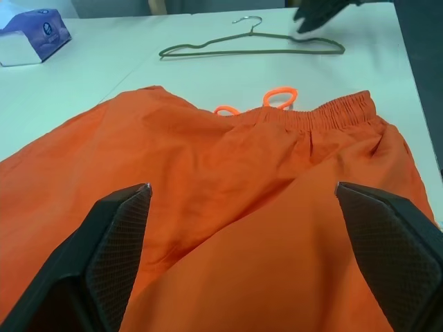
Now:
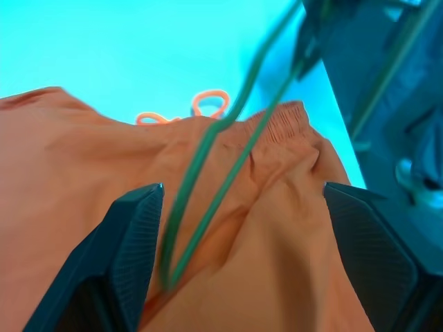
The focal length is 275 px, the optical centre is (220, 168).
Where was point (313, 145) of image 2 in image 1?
[377, 132]
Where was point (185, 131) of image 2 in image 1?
[252, 117]
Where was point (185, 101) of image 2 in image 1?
[257, 97]
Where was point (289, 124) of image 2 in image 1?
[353, 112]
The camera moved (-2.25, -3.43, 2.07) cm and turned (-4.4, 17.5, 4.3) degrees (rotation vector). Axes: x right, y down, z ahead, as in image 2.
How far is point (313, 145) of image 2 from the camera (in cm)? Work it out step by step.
Match in image 1: (377, 132)
Lens distortion: small
Corrected for the turn = (377, 132) rotated by (4.4, -17.5, -4.3) degrees = (277, 108)
Shift in y = 108 - 145 = -37 px
Pixels from centre = 108 - 168 = -60 px
Depth = (focal length * move down - pixels from centre * move ahead) / shift = (275 * (-3.43) - (-60) * 2.07) / (-37) = (-943.25 - (-124.2)) / (-37) = -819.05 / (-37) = 22.1 cm
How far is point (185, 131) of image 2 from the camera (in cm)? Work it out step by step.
Match in image 1: (252, 117)
Lens distortion: small
Corrected for the turn = (252, 117) rotated by (4.4, -17.5, -4.3) degrees = (162, 95)
Shift in y = 95 - 131 = -36 px
Pixels from centre = 95 - 168 = -73 px
Depth = (focal length * move down - pixels from centre * move ahead) / shift = (275 * (-3.43) - (-73) * 2.07) / (-36) = (-943.25 - (-151.11)) / (-36) = -792.14 / (-36) = 22.0 cm
